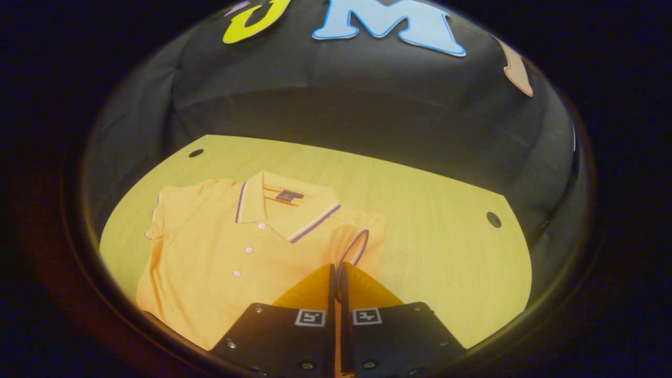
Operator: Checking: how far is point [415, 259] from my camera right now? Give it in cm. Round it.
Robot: 19 cm, roughly.
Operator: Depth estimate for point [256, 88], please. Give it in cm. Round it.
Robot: Somewhere near 33 cm.
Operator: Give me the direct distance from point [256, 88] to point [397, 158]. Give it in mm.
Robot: Around 435 mm, point to point.
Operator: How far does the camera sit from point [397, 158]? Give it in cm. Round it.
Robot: Close to 40 cm.
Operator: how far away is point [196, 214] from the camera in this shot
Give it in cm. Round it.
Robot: It's 20 cm away.
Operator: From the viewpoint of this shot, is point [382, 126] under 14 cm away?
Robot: no
